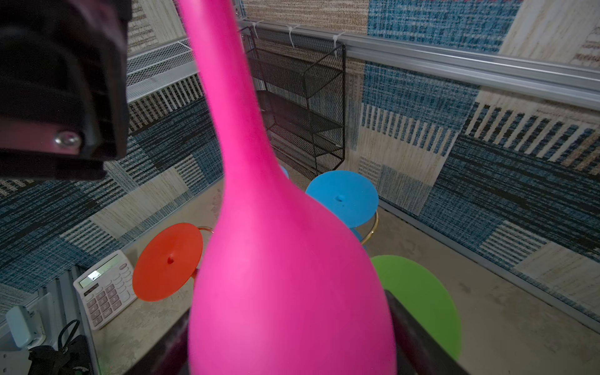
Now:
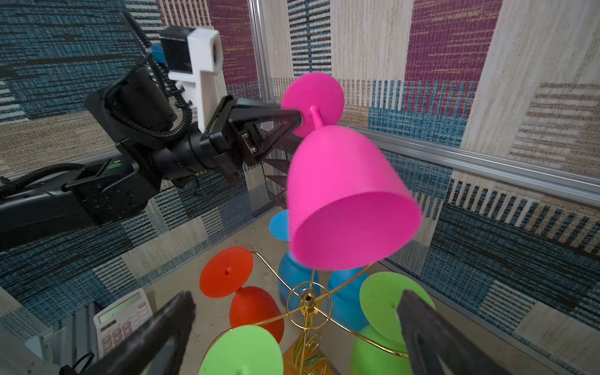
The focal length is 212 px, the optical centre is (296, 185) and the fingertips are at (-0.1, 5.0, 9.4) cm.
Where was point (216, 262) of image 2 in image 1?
[157, 247]
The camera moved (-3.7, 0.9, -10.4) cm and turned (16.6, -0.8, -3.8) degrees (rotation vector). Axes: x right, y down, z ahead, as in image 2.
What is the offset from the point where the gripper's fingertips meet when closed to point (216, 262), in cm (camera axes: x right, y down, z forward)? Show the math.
In image 1: (157, 247)
Lens distortion: small
Without the rotation = (157, 247) rotated by (-16.6, 0.8, 3.8) degrees = (137, 310)
Parallax in x = 137 - 216 = -79 px
Pixels from centre = 137 - 296 = -159 px
Depth = (focal length · move right - pixels from centre · move ahead) / parallax = (212 · (-3.7) - (-159) · (-10.4)) / (-79) = (-784.4 - 1653.6) / (-79) = -2438 / (-79) = 30.9 cm
Right of the camera ≈ -11.7 cm
Down from the camera ≈ 10.6 cm
Offset = (right, down, depth) - fingertips = (-11.7, 10.6, 30.9) - (-0.1, 5.0, 9.4) = (-11.6, 5.6, 21.5) cm
Between the fingers? no
